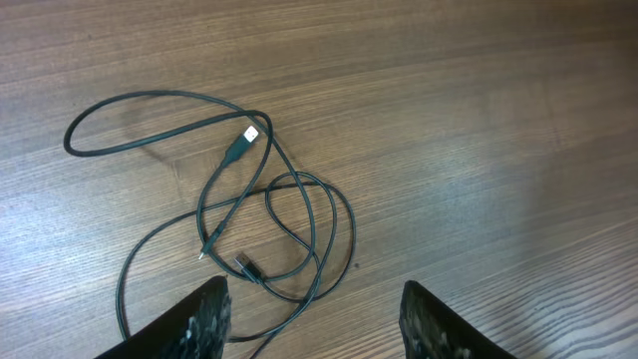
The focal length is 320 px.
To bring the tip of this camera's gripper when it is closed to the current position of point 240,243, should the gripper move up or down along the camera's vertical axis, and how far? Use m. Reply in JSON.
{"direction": "down", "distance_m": 0.029}

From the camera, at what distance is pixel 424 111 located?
390mm

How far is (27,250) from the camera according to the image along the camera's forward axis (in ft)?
0.916

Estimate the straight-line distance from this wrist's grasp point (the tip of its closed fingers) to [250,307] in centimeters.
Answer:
24.7

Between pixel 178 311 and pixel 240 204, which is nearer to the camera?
pixel 178 311

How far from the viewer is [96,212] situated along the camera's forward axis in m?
0.295

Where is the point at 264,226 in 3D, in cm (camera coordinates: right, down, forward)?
(-5.6, 4.7, 32.9)

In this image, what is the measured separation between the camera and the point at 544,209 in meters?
0.413

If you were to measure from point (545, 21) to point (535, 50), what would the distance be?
0.175ft

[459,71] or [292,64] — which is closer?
[292,64]

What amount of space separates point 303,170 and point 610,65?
19.52 inches

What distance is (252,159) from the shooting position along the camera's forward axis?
0.335 m

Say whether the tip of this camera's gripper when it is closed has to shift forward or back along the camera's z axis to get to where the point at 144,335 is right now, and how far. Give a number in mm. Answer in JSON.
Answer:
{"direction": "back", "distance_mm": 35}

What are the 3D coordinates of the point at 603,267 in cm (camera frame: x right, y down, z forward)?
(37.6, 11.6, 42.3)

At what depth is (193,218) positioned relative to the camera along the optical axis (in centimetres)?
31.4

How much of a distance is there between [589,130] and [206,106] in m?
0.510

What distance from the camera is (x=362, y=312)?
340 mm

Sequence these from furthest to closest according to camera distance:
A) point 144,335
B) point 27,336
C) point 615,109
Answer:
point 615,109
point 27,336
point 144,335

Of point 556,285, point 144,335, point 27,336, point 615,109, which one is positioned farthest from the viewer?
point 615,109

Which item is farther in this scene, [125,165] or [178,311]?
[125,165]

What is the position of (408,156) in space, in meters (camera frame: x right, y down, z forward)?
(0.103, -0.028, 0.377)

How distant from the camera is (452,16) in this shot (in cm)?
42.0

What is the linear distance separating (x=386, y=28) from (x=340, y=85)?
0.100 meters

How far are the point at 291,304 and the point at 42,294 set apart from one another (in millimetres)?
219

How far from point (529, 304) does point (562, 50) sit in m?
0.357

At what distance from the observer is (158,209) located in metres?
0.308

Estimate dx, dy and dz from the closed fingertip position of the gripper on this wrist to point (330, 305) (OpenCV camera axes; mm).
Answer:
(12, 96, 238)
